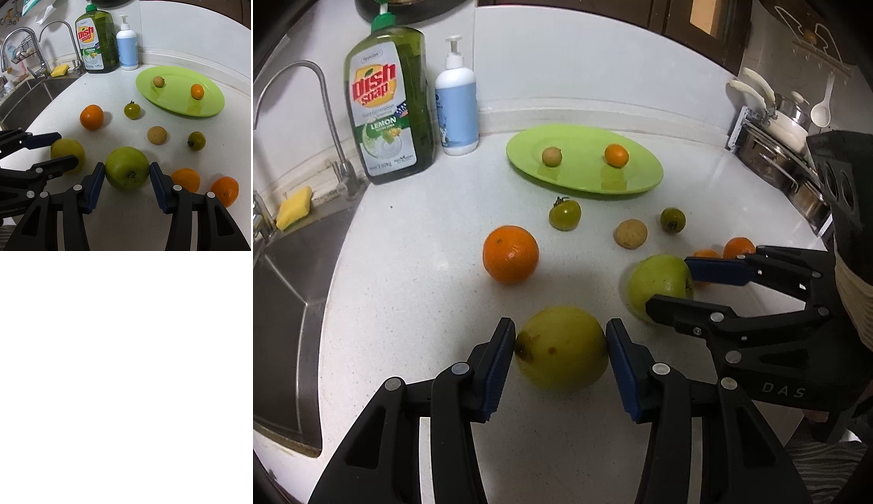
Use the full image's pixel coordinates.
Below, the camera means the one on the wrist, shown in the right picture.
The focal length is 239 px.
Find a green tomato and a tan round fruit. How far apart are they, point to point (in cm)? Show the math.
Green tomato: at (565, 214), depth ≈ 20.3 cm
Tan round fruit: at (631, 233), depth ≈ 19.9 cm
Difference across the image ≈ 5.9 cm
Depth difference = 20.3 - 19.9 = 0.4 cm
Total distance = sqrt(difference across the image^2 + depth difference^2) = sqrt(5.9^2 + 0.4^2) = 5.9 cm
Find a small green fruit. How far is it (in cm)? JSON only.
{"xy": [672, 220], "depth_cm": 22.0}
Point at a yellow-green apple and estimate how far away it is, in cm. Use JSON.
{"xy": [562, 348], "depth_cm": 10.0}
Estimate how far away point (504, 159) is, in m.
0.306
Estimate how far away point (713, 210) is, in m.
0.286
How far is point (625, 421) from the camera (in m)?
0.120
